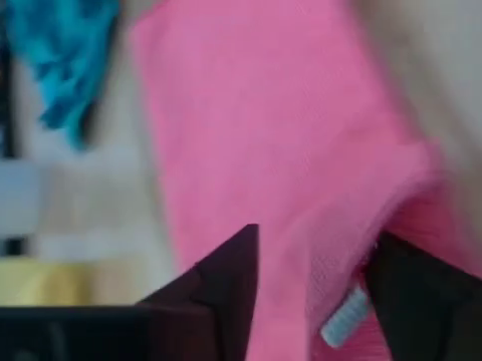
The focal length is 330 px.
**Does reaching the blue towel @ (59, 30) mean moving the hand left or right?**
Left

**What about the pink towel @ (309, 124), within 13 cm of the jaw tips? (yes/no)**
Yes

**What is the up/down distance the TCP must travel in the tool frame to align with the blue towel @ (59, 30) in centimetres?**
Up: 9.0 cm

**What's the remaining forward stroke to the blue towel @ (59, 30) in centimetres?**
Around 26.1 cm

